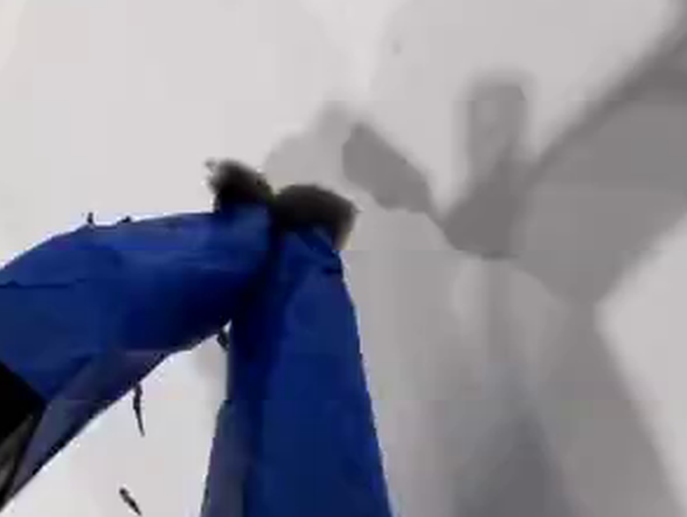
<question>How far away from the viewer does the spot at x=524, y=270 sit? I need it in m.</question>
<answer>About 0.172 m from the camera.</answer>
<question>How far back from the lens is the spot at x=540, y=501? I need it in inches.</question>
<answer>6.8 in from the camera.</answer>
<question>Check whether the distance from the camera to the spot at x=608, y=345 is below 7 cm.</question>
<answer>Nope</answer>
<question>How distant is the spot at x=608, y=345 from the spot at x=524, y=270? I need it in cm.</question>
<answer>It's about 1.6 cm.</answer>
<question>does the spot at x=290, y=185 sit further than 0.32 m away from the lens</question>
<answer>Nope</answer>
